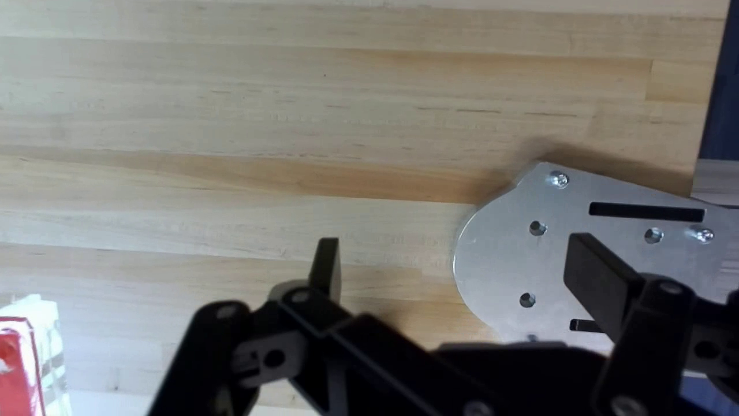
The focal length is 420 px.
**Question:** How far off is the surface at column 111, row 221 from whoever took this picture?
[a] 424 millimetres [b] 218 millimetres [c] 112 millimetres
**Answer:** a

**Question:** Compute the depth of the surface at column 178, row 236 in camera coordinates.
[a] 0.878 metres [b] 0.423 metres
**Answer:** b

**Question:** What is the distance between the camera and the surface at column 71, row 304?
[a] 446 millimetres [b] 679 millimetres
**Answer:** a

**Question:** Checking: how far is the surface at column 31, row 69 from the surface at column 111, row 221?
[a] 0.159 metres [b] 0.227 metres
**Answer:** a

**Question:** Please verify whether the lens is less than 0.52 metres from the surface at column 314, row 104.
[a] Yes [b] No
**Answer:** a

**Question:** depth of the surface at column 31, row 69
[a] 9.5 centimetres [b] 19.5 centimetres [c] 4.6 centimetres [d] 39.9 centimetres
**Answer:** d

